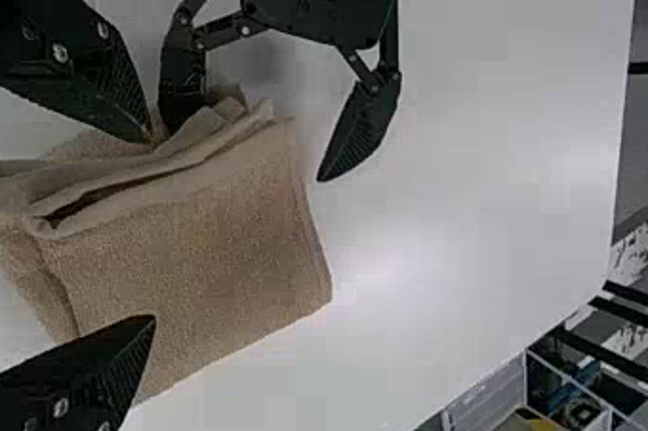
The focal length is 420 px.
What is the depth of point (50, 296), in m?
0.255
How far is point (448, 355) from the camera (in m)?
0.517
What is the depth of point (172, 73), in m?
0.246
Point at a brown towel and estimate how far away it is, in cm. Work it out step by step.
Pixel: (166, 233)
Edges: (22, 293), (309, 216)
Size in pixels = sqrt((309 - 22)^2 + (293 - 216)^2) = 297 px
Real size ≈ 19.2 cm
Distance from the camera = focal length * real size / size in pixels = 420 * 19.2 / 297 = 27.2 cm
